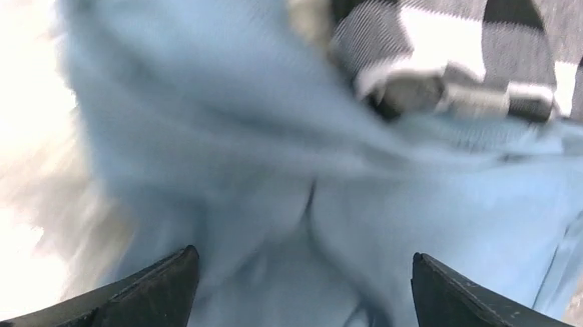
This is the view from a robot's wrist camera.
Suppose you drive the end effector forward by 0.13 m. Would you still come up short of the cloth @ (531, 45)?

No.

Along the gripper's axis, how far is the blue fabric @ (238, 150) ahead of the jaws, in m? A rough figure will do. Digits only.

0.04

